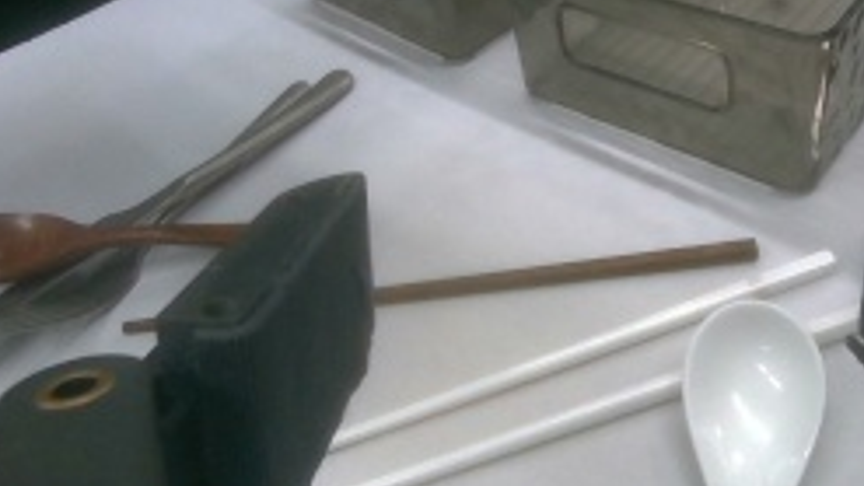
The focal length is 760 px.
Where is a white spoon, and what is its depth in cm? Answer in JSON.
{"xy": [753, 368], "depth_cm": 23.9}
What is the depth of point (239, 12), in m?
0.491
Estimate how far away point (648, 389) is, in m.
0.252
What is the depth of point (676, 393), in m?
0.251
